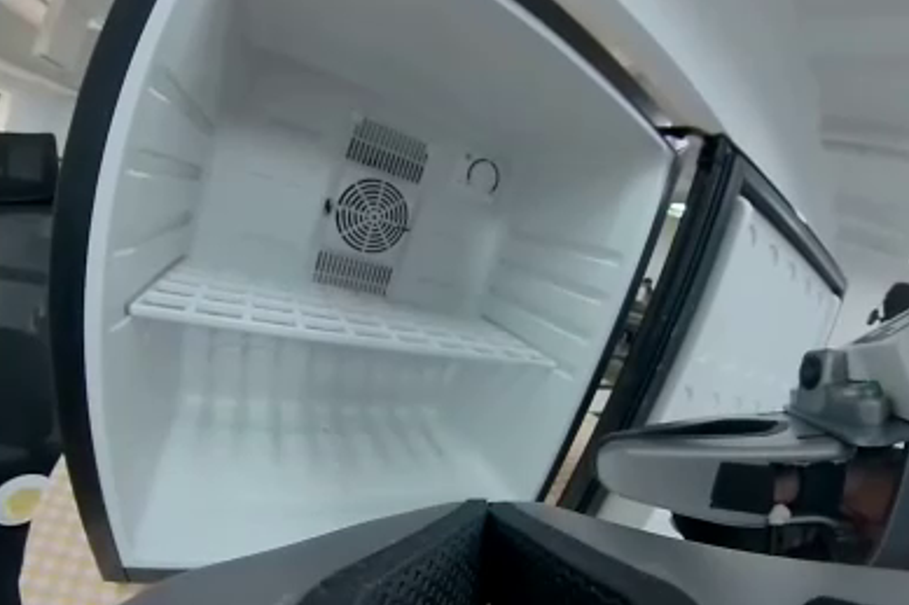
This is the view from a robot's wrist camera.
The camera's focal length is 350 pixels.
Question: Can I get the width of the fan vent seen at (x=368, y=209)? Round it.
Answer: 8 centimetres

